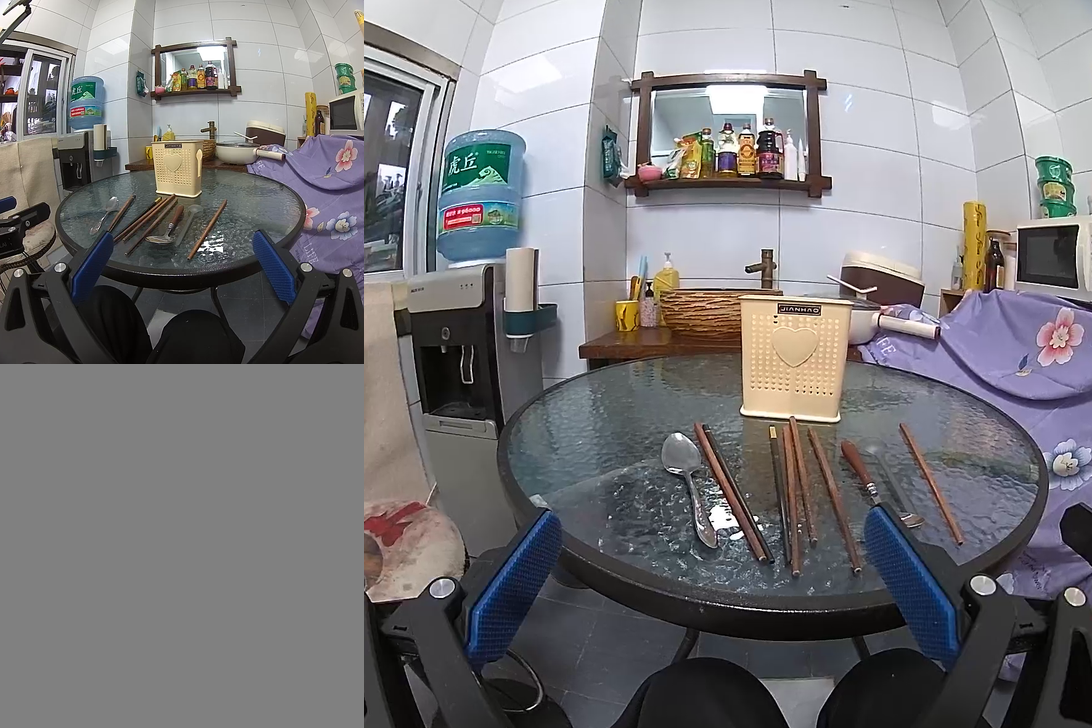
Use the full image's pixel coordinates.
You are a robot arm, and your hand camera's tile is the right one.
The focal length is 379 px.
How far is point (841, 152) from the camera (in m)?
1.19
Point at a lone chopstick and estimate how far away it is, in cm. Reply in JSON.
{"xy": [933, 484], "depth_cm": 30.8}
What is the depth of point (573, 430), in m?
0.45
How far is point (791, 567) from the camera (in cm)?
22.7
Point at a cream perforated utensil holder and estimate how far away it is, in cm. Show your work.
Location: (795, 362)
Opposite edges: (742, 354), (845, 362)
Span in pixels = √((845 − 742)² + (362 − 354)²) = 103 px
Actual span ≈ 13.0 cm
Distance = focal length × actual span / span in pixels = 379 × 13.0 / 103 = 47.8 cm
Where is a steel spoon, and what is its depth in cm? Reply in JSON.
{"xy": [687, 479], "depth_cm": 33.8}
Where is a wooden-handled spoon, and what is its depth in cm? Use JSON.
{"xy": [863, 472], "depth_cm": 33.2}
